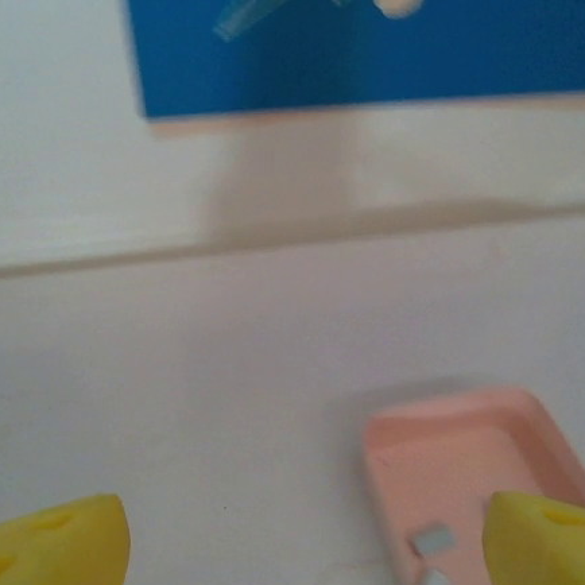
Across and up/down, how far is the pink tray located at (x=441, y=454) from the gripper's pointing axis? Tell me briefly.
Shift 0.098 m to the right and 0.173 m down.

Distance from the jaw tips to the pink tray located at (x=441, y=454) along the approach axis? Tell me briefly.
It's 0.226 m.

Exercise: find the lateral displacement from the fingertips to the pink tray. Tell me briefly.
Close to 0.098 m to the right.

